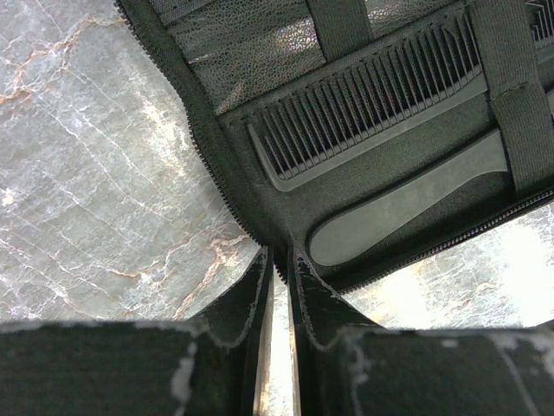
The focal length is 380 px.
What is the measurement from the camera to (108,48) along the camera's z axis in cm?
12.6

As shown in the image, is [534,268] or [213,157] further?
[534,268]

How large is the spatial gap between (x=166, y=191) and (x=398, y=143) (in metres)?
0.090

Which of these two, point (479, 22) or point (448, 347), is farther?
point (479, 22)

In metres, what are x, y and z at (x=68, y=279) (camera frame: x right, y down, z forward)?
(-0.086, 0.030, 0.156)

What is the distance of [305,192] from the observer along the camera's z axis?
0.466 ft

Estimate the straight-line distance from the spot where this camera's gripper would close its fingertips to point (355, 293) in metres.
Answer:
0.047

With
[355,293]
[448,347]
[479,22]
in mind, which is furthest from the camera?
[355,293]

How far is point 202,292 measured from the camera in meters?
0.165

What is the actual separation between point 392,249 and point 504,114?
0.066m

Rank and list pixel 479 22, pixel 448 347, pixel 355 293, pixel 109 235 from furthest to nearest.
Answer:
pixel 355 293 → pixel 109 235 → pixel 479 22 → pixel 448 347

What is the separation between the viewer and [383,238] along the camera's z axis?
15.2 cm

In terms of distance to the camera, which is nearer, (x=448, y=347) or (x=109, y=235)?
(x=448, y=347)

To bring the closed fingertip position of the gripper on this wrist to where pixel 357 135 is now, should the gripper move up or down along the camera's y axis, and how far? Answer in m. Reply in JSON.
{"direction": "up", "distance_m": 0.045}

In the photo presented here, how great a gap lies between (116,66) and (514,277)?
0.197 meters

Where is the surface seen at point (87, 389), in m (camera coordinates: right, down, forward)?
(-0.015, 0.015, 0.031)

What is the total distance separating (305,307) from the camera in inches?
3.39

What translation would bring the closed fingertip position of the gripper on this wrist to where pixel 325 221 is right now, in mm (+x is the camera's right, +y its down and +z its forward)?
(17, -14, -2)

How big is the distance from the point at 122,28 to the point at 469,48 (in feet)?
0.386

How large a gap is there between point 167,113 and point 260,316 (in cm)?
8.6

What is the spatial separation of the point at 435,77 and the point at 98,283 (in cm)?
15.5

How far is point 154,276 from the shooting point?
0.160m

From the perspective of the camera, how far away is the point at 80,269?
15.5cm

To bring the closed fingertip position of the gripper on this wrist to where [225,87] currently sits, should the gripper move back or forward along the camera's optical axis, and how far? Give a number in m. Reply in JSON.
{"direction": "back", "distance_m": 0.021}

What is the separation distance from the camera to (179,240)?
0.507 feet

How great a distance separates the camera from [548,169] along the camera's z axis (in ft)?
0.477

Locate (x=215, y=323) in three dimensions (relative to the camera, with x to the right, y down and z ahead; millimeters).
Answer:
(-13, 23, 76)
